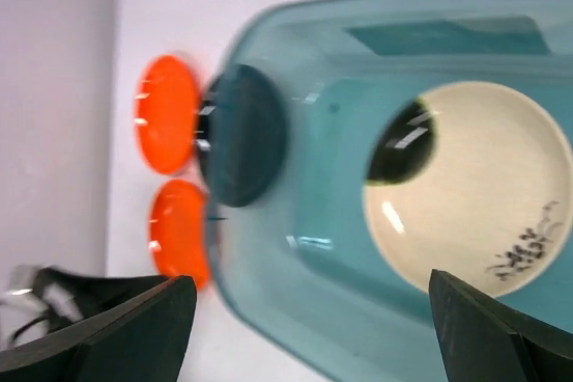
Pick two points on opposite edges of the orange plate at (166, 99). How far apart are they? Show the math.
Physical size ≈ 14.9 cm
Edges: (158, 172), (173, 56)
Size in the image = √((173 - 158)² + (172 - 56)²) = 117 px
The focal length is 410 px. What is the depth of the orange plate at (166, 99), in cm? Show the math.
Depth = focal length · physical size / size in the image = 410 · 14.9 / 117 = 52.2 cm
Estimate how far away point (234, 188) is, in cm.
38.0
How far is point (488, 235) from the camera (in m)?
0.283
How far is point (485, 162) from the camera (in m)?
0.278
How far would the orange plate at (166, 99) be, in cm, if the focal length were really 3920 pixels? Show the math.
Depth = focal length · physical size / size in the image = 3920 · 14.9 / 117 = 499.2 cm
